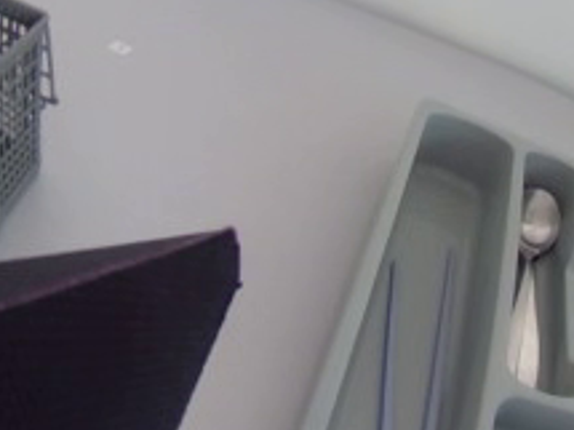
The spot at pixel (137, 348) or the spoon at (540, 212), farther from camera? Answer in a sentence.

Between the spoon at (540, 212) and the spot at pixel (137, 348), the one that lies farther from the camera is the spoon at (540, 212).

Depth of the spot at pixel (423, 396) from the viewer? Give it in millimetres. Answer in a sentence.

From the lens, the spot at pixel (423, 396) is about 343 mm away.

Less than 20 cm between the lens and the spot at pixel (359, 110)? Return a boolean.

false

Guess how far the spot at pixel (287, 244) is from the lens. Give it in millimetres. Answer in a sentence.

The spot at pixel (287, 244) has a depth from the camera of 409 mm.

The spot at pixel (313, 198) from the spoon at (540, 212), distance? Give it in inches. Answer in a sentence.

The 3D distance between the spot at pixel (313, 198) and the spoon at (540, 212) comes to 7.0 in.

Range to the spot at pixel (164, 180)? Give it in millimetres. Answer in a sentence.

The camera sees the spot at pixel (164, 180) at a depth of 423 mm.

